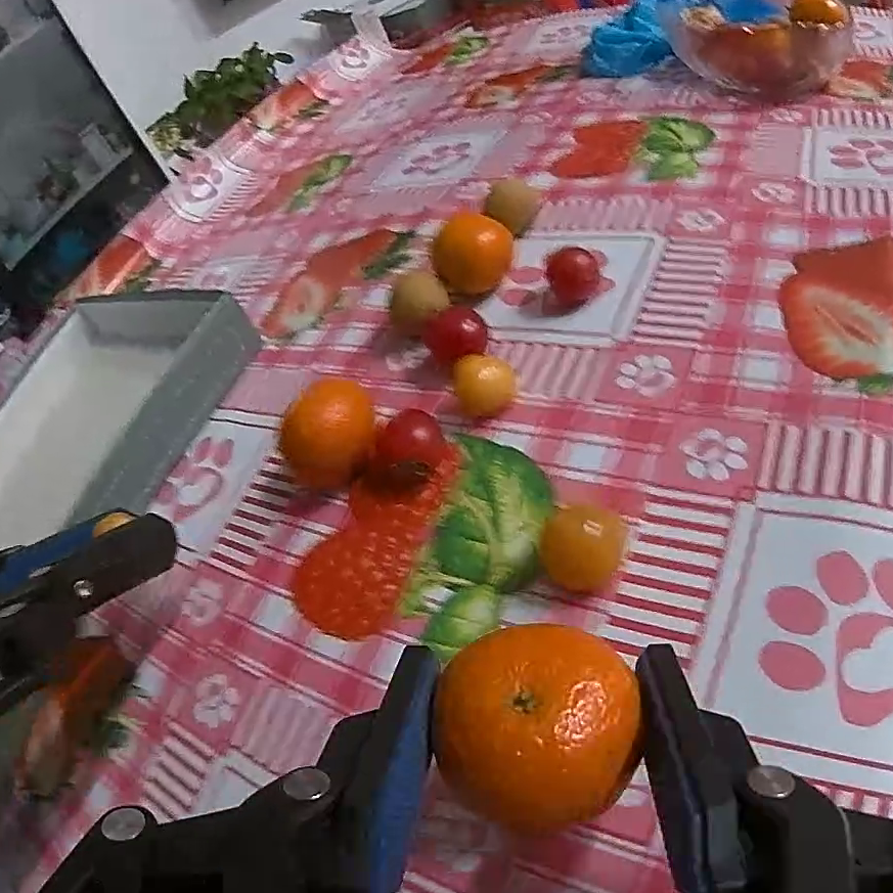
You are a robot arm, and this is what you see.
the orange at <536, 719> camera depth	0.10 metres
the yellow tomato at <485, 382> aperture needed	0.02 metres
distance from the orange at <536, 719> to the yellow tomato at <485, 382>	0.13 metres
